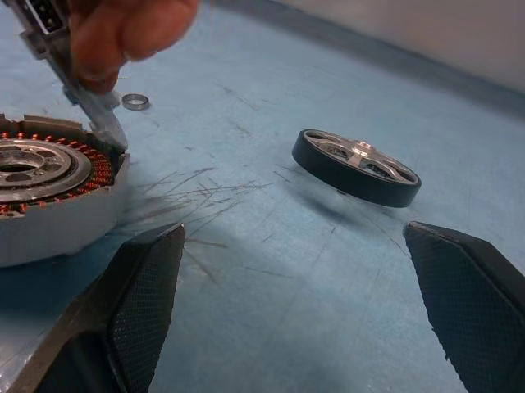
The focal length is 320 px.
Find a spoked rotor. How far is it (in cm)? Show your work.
Location: (356, 165)
Endpoints: (296, 138), (413, 196)
Size in pixels = √((413 − 296)² + (196 − 138)²) = 131 px
Actual size ≈ 7.9 cm
Distance = focal length × actual size / size in pixels = 320 × 7.9 / 131 = 19.3 cm
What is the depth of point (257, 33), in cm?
47.6
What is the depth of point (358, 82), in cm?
41.2
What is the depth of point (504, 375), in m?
0.063
